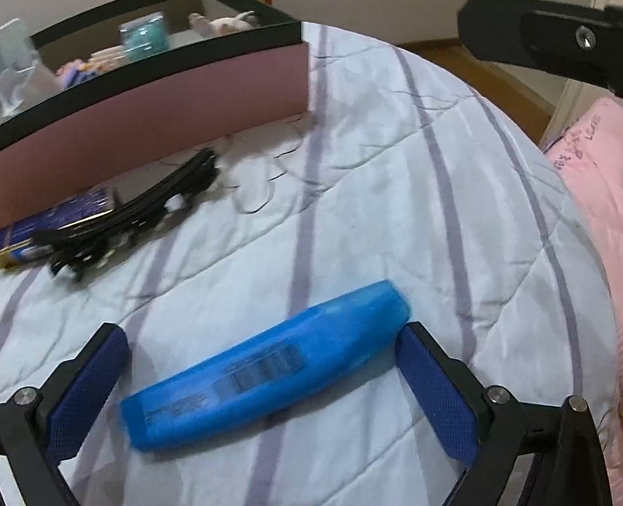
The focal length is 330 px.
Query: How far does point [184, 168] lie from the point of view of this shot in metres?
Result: 0.136 meters
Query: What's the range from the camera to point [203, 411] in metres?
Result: 0.088 meters
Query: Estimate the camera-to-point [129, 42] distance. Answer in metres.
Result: 0.163 meters
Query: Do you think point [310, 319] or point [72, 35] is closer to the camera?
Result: Point [310, 319]
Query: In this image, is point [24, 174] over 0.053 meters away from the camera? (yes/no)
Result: Yes
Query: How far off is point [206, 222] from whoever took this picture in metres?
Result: 0.140 meters
